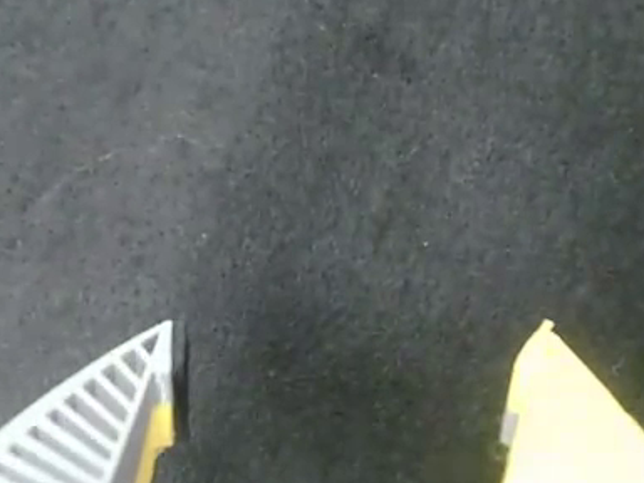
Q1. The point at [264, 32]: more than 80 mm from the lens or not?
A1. yep

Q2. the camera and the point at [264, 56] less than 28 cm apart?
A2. yep

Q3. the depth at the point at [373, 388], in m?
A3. ~0.160 m

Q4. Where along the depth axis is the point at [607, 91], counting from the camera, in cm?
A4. ~16.6 cm

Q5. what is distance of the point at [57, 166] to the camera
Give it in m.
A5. ~0.153 m

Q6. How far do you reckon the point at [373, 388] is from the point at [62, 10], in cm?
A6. ~10.2 cm

